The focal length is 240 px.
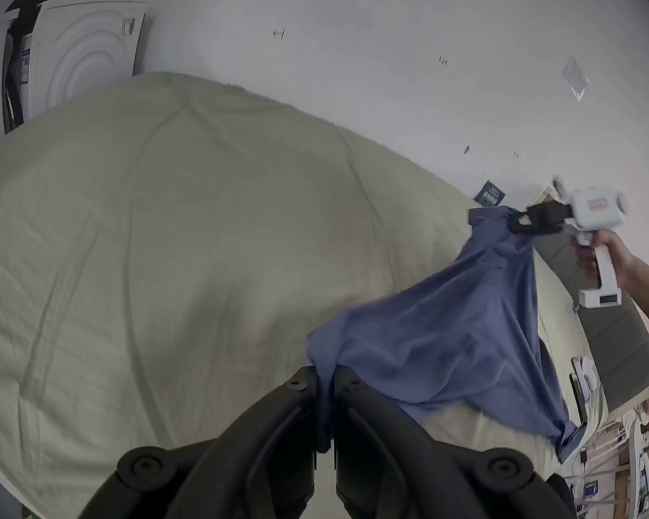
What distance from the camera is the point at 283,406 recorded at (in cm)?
7.1

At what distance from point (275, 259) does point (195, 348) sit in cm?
13.6

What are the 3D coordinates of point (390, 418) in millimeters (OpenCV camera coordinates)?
(20, 47, 61)

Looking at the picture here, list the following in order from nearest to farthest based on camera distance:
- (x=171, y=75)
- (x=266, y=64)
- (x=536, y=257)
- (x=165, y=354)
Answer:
(x=165, y=354) < (x=171, y=75) < (x=266, y=64) < (x=536, y=257)

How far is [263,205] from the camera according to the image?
0.337 meters

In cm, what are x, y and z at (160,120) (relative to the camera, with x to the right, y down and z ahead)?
(-34.5, -29.3, 38.7)

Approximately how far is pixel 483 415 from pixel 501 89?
49.28 inches

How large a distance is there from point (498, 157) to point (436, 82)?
19.94 inches

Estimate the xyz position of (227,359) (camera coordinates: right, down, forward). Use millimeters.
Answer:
(-83, 85, 187)

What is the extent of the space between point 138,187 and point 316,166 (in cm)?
34.5

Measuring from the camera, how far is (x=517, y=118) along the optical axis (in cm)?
81.5

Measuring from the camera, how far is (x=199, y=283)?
0.221 metres

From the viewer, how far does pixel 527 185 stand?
1.054 metres

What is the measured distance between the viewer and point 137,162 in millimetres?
286

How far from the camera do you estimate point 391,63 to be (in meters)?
0.754

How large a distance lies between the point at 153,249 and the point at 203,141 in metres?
0.274

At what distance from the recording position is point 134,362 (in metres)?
0.147

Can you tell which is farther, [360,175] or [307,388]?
[360,175]

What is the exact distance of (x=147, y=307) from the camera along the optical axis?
181 mm

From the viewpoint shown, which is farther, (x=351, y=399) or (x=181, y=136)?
(x=181, y=136)

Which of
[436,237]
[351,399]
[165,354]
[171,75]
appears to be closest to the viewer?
[351,399]

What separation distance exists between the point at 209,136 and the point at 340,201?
292 mm

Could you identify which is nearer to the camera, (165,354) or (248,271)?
(165,354)
